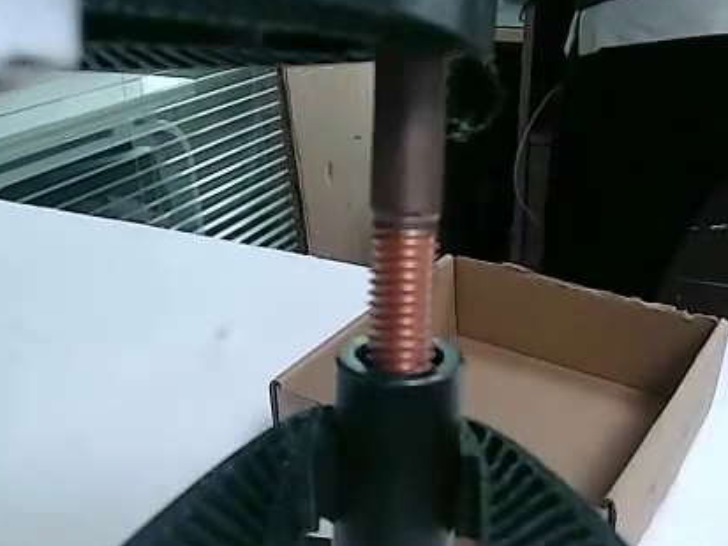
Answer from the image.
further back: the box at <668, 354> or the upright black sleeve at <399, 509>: The box.
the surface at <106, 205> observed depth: 38.6 inches.
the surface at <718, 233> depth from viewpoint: 43.3 inches.
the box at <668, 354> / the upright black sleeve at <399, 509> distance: 11.5 inches.
